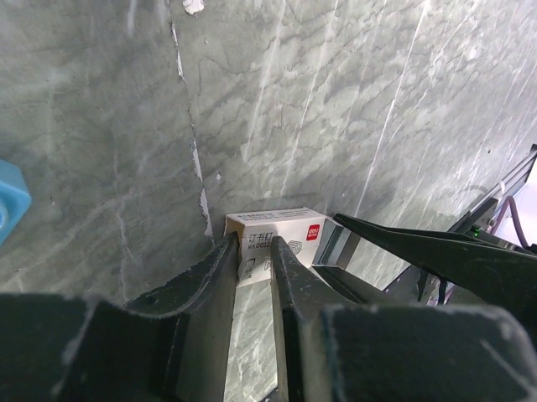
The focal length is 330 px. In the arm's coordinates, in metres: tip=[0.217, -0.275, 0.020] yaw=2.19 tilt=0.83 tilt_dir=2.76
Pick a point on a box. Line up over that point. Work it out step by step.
Box: at (299, 226)
Going straight down, the gripper lands at: (254, 242)
Offset right in the picture ~ 0.023 m
Offset up in the picture ~ 0.001 m
Picture right, in the arm's axes = (cos(yaw), sin(yaw)) = (cos(2.19), sin(2.19)) = (-0.580, 0.814)
Picture up, in the arm's axes = (-sin(yaw), cos(yaw)) = (-0.814, -0.580)
Move = offset right * picture right + offset up * picture up = 0.023 * (-0.580, 0.814) + 0.001 * (-0.814, -0.580) = (-0.014, 0.018) m
Target = tip + move = (0.217, -0.275) + (-0.014, 0.018) = (0.203, -0.257) m
Length of the move = sqrt((-0.014)**2 + 0.018**2) = 0.023 m
Lined up to begin with (within 0.02 m)? 0.023 >= 0.02, so no
